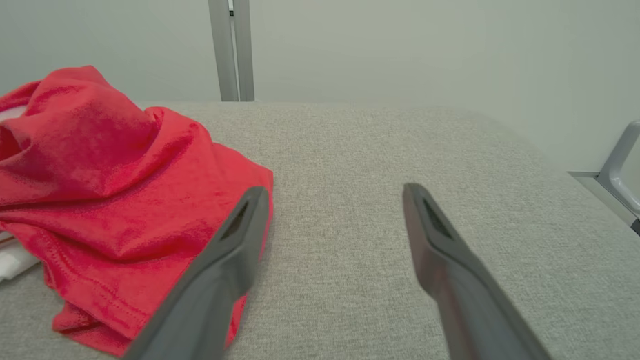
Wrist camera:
Check the photo: how much farther is point (557, 316) than point (205, 355)? Roughly is fine. Tell me briefly.
About 15 cm further away.
Compute the norm of the vector from point (128, 239) to the garment at pixel (109, 197). Roughly is fine. Tell me briefly.
My estimate is 4 cm.
Between the garment at pixel (109, 197) and point (607, 219), which is at greater depth? Tell me briefly.
point (607, 219)
